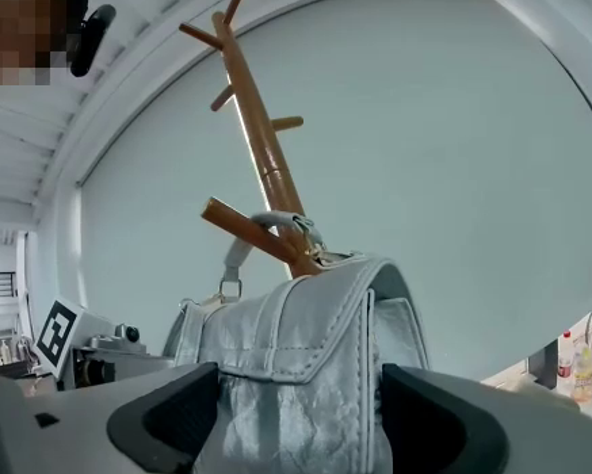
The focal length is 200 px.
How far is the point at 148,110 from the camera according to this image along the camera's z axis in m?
1.077

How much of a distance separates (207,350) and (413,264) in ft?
1.996

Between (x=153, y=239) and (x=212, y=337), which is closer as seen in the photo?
(x=212, y=337)

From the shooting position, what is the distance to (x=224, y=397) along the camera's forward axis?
7.2cm

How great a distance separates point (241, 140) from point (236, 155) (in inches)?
2.68

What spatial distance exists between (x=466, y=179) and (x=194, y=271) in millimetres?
1048

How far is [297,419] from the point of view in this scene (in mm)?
57

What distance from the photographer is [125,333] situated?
0.565 ft

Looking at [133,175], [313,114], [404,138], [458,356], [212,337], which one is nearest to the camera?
[212,337]

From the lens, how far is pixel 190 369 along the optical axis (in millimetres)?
67

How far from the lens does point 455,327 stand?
484mm

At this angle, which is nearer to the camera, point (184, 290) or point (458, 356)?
point (458, 356)

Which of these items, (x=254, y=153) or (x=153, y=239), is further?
(x=153, y=239)

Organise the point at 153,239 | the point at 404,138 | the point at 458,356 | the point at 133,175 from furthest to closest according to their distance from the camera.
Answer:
1. the point at 133,175
2. the point at 153,239
3. the point at 404,138
4. the point at 458,356

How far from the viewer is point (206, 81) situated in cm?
93.3

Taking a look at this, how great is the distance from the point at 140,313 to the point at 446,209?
1.423 metres

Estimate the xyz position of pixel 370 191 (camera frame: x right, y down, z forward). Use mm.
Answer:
(232, -145, 623)

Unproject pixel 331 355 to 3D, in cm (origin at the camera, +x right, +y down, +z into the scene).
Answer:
(1.3, 4.2, 6.4)

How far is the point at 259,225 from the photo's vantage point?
0.131m

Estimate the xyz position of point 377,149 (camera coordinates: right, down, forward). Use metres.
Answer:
(0.265, -0.292, 0.636)

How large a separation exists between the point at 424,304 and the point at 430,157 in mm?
460

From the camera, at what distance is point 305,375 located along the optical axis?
0.062 m

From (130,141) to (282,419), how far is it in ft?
5.439
